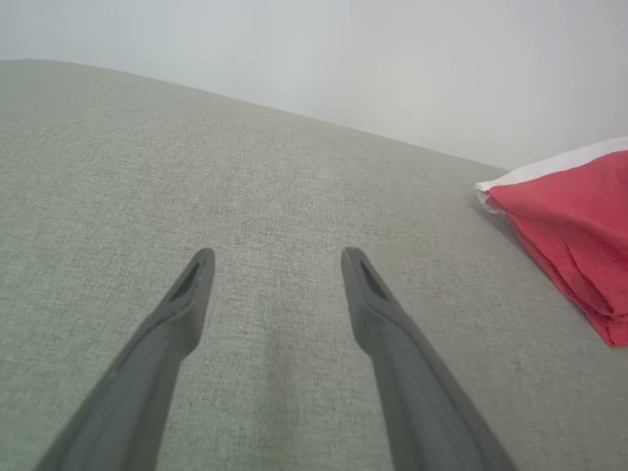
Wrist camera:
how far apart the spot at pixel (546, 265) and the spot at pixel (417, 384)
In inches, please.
10.4
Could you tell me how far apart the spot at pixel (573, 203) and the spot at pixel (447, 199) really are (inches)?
3.7
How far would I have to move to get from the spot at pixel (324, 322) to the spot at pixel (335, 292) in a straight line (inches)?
0.9
